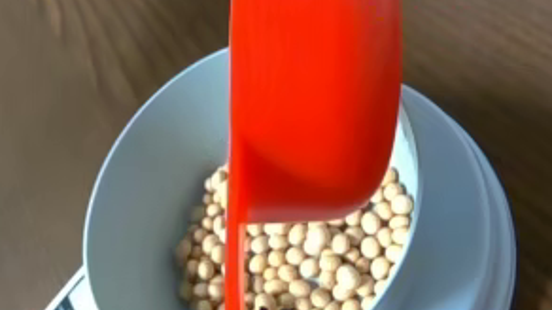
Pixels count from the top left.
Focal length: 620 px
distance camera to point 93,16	43.1 centimetres
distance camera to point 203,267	22.9 centimetres
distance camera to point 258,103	9.9 centimetres
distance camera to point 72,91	40.2 centimetres
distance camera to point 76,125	38.4 centimetres
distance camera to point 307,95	10.0 centimetres
